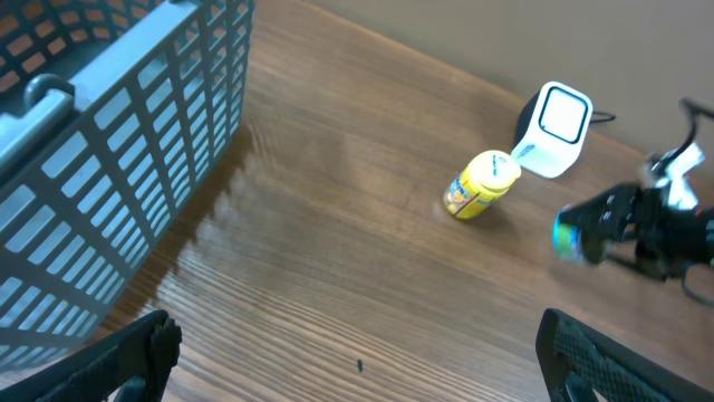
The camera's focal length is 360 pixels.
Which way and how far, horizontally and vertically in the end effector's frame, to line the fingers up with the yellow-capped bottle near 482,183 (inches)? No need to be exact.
Right by 6 in; down by 4 in.
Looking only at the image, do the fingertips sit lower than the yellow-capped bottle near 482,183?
Yes.
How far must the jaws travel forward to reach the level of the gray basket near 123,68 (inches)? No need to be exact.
~5 in.
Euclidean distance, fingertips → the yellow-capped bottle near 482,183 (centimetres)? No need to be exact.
~37 cm.
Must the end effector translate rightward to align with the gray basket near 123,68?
No.
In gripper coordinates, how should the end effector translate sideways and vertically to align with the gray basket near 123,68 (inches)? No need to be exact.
Left by 5 in; up by 2 in.
